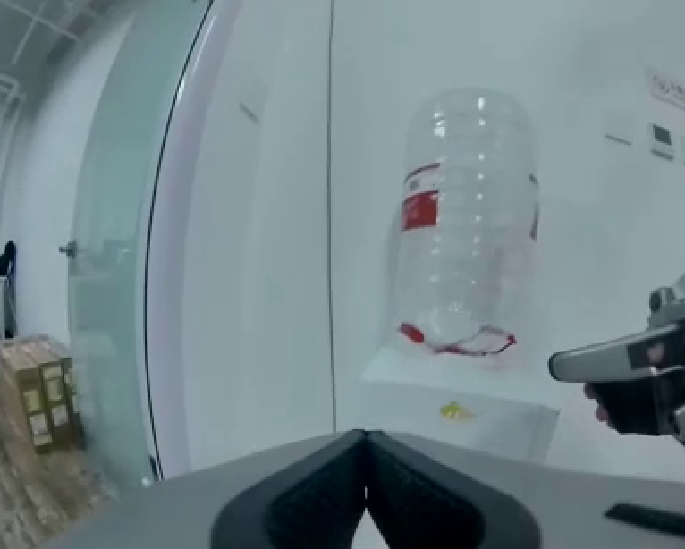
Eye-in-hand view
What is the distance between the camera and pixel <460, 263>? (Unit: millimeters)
392 mm
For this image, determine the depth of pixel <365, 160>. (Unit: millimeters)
672 mm
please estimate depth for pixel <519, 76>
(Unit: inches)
22 in
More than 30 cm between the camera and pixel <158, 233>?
yes
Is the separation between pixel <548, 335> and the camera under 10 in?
no
